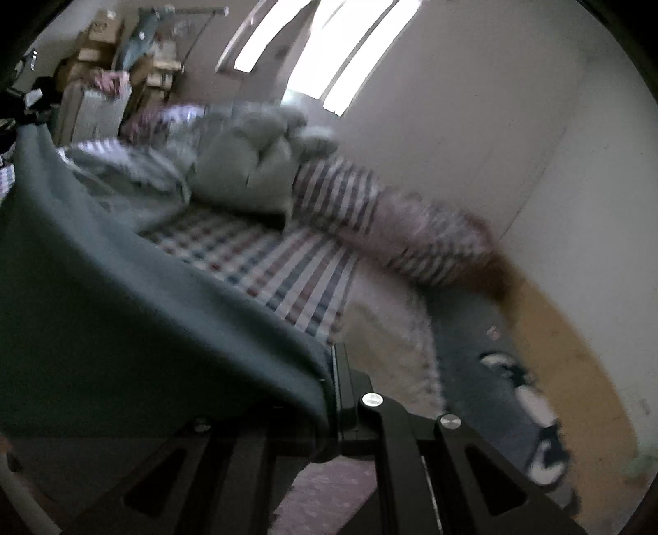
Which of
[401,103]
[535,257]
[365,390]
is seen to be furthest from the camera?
[401,103]

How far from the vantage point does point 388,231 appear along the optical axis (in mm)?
889

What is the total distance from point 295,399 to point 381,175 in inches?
53.05

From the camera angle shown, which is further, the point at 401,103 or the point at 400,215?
the point at 401,103

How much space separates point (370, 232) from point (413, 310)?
0.325m

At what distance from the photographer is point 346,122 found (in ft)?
3.751

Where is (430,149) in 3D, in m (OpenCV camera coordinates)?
(0.561, -0.715, 1.115)

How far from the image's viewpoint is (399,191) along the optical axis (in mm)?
1097

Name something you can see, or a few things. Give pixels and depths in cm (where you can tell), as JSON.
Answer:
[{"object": "crumpled pale quilt", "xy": [254, 168], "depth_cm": 61.7}, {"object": "teal garment", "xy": [123, 313]}]

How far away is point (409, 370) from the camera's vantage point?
0.566 metres

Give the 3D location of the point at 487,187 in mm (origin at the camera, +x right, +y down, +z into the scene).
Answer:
(913, -547, 1123)

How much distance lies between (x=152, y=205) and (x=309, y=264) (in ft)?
1.495

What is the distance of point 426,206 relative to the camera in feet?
3.376

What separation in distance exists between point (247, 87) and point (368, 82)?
65.5cm

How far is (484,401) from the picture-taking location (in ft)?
1.468

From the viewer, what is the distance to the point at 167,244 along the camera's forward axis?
0.473 meters

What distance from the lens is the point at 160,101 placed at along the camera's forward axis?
0.988m

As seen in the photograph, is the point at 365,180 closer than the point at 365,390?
No
